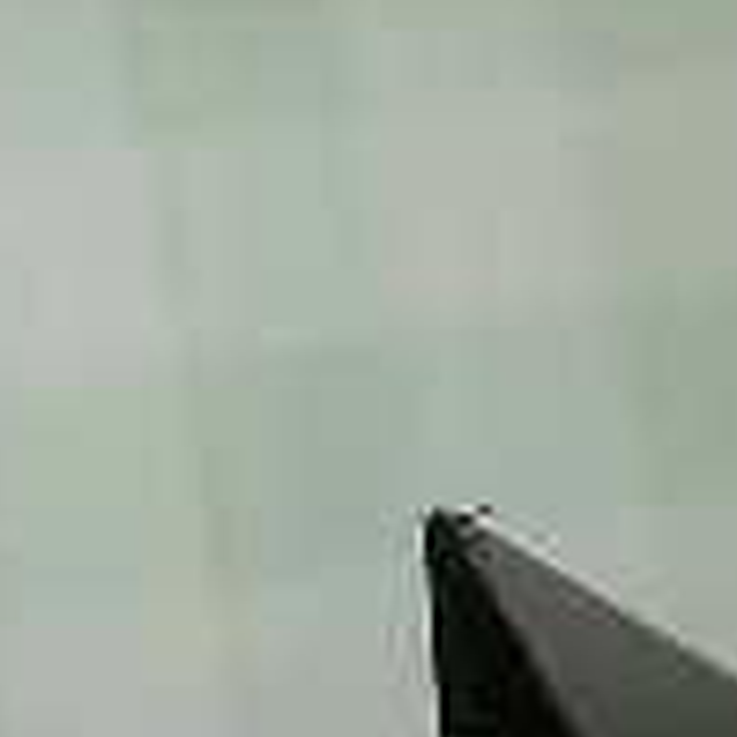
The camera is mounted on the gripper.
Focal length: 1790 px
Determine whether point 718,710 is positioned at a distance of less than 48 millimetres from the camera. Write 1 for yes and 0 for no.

0

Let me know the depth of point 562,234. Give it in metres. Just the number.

0.322

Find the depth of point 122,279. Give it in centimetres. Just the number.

29.9

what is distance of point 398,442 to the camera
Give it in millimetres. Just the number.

310

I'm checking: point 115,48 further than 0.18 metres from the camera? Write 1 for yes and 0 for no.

1

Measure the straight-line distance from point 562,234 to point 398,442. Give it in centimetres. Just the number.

4.8

